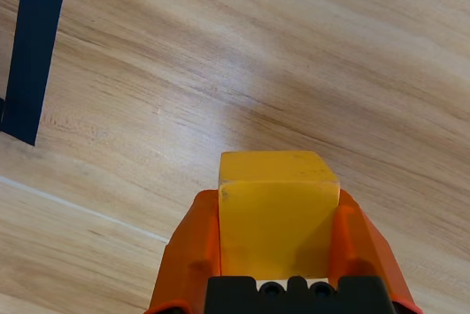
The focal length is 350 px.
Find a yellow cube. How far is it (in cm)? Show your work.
Location: (278, 202)
Edge pixels: (219, 215), (333, 215)
Size in the image = 333 - 219 = 114 px
Real size ≈ 4.1 cm
Depth = focal length · real size / size in the image = 350 · 4.1 / 114 = 12.6 cm
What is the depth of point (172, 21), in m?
0.173
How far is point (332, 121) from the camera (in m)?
0.189
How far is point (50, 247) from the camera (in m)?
0.226
